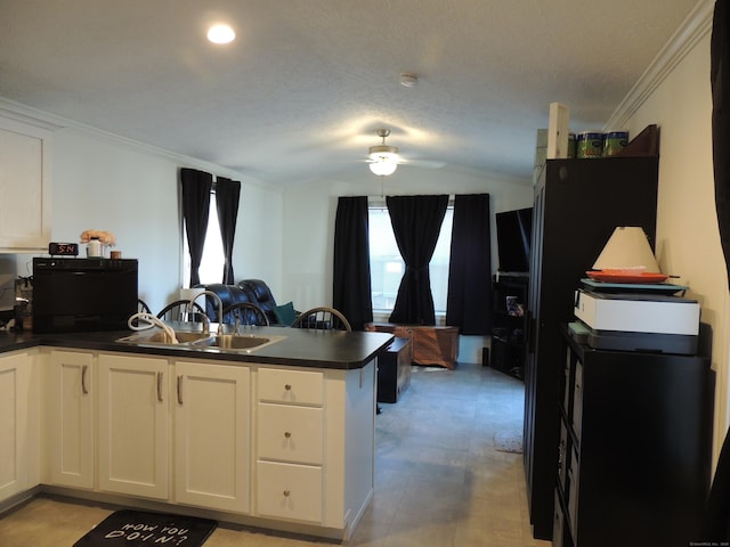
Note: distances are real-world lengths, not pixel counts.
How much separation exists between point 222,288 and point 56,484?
2.49 metres

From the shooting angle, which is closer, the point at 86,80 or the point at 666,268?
the point at 666,268

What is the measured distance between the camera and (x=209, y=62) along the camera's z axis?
2816 mm

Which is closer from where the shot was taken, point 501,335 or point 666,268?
point 666,268

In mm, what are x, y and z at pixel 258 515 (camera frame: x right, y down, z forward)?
(-517, 1176, 2332)

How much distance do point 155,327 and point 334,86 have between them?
2.01 m

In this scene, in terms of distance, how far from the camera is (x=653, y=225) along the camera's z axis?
2232mm

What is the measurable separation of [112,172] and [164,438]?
8.18 ft

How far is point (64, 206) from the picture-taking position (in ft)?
11.6

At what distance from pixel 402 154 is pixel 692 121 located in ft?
12.8

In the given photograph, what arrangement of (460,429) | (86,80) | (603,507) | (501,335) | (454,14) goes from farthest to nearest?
1. (501,335)
2. (460,429)
3. (86,80)
4. (454,14)
5. (603,507)

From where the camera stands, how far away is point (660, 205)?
7.12 feet

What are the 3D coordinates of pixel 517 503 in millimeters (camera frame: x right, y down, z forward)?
(866, 1307, 2734)

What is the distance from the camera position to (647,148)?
7.45 ft

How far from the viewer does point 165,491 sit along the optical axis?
8.09ft

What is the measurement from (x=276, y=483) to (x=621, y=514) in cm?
147

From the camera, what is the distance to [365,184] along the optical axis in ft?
21.8

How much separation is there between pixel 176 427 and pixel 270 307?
3.36 m

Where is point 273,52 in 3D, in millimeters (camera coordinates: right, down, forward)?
(-531, -1276, 2779)

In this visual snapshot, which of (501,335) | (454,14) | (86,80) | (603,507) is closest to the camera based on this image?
(603,507)

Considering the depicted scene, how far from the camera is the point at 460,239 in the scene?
625 cm

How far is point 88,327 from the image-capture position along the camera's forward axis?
2.83 meters

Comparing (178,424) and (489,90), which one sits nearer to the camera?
(178,424)
